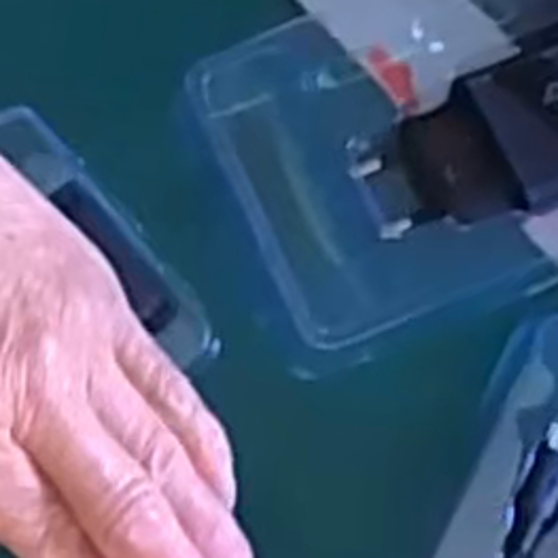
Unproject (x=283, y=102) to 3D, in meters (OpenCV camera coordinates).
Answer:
(0.001, -0.051, 0.410)

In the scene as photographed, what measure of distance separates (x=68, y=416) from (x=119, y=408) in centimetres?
2.2

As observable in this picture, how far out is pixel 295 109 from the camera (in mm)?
411

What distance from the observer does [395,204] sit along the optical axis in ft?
1.308

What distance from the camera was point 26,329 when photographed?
0.311 m

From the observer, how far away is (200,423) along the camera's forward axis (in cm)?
35.2

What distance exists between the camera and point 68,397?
1.037 ft

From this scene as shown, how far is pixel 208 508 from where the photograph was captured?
0.354m

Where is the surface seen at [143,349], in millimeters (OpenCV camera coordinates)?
(-33, 17, 343)

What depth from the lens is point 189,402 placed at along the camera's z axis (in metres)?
0.350

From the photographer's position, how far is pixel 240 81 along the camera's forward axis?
405 millimetres

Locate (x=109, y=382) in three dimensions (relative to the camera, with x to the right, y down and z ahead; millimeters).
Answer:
(-40, 25, 335)

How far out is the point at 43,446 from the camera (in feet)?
1.034
